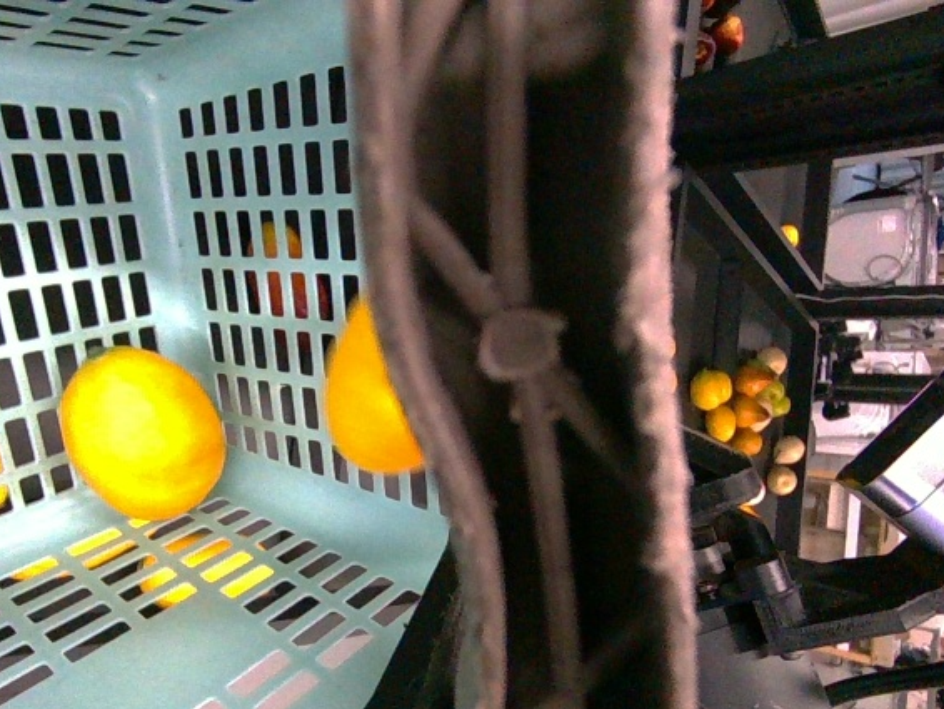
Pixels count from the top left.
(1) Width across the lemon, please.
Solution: My estimate is 8.0 centimetres.
